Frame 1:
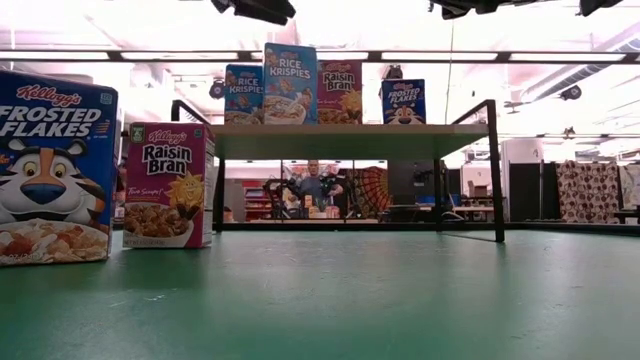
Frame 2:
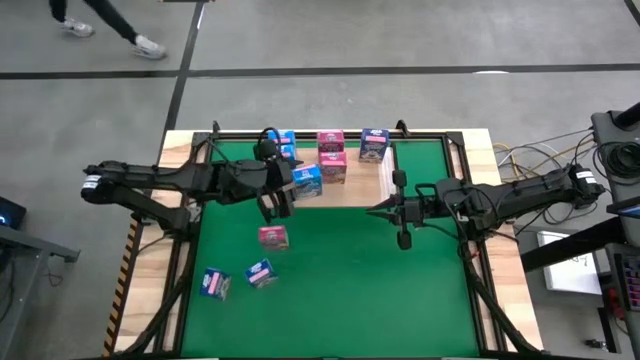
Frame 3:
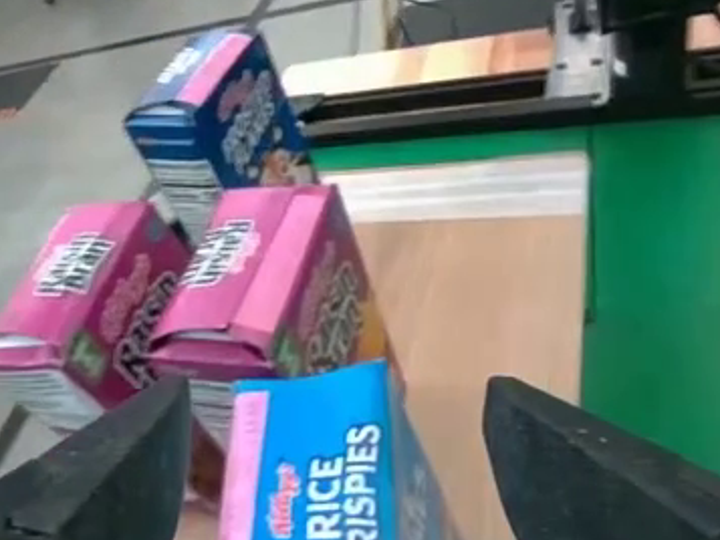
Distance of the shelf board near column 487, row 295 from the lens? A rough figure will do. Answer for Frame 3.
about 320 mm

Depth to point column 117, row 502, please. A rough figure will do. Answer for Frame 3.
about 68 mm

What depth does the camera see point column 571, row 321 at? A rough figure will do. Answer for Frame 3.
about 298 mm

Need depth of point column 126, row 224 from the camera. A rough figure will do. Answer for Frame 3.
about 224 mm

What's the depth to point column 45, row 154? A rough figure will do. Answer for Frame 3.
about 2711 mm

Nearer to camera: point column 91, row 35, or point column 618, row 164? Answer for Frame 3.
point column 618, row 164

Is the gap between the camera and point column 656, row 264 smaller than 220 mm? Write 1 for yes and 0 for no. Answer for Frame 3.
0

